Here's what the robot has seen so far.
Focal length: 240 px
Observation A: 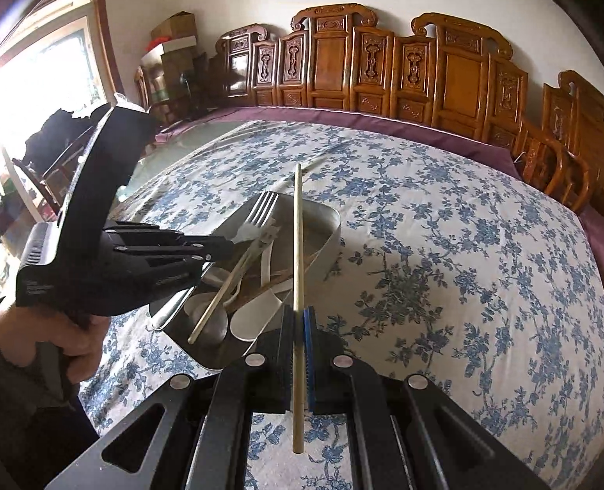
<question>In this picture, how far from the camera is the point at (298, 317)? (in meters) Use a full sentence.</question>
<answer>From the viewpoint of this photo, the point at (298, 317) is 0.118 metres away.</answer>
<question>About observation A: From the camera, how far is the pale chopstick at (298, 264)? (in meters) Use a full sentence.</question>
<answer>The distance from the camera to the pale chopstick at (298, 264) is 0.138 metres.</answer>
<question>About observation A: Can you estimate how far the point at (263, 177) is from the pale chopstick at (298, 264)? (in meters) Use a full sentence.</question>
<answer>distance from the pale chopstick at (298, 264) to the point at (263, 177) is roughly 0.343 metres</answer>
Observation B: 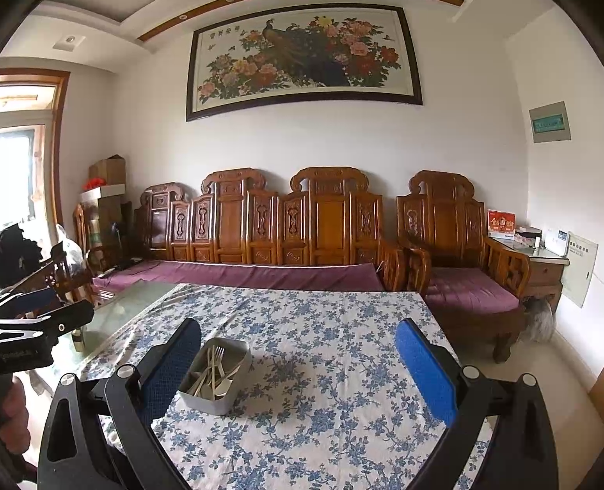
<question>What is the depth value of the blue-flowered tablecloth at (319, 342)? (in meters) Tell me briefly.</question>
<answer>The depth of the blue-flowered tablecloth at (319, 342) is 0.640 metres.</answer>
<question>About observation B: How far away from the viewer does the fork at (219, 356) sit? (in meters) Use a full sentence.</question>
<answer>Along the camera's viewing axis, the fork at (219, 356) is 0.532 metres out.</answer>
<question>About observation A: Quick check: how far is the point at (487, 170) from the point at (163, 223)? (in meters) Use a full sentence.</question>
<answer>The segment joining the point at (487, 170) and the point at (163, 223) has a length of 0.706 metres.</answer>
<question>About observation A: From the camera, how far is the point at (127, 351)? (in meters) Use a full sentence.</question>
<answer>In camera coordinates, the point at (127, 351) has a depth of 0.212 metres.</answer>
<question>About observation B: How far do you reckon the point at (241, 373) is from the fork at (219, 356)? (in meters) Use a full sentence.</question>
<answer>The direct distance between the point at (241, 373) and the fork at (219, 356) works out to 0.089 metres.</answer>
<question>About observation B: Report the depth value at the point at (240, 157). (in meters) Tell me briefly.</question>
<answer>The point at (240, 157) is at a depth of 1.667 metres.</answer>
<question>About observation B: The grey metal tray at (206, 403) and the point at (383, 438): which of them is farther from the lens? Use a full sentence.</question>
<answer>Looking at the grey metal tray at (206, 403) and the point at (383, 438), the one further back is the grey metal tray at (206, 403).</answer>
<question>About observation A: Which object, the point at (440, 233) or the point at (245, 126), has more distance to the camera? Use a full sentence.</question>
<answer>Of the point at (440, 233) and the point at (245, 126), the one sitting further away is the point at (245, 126).</answer>
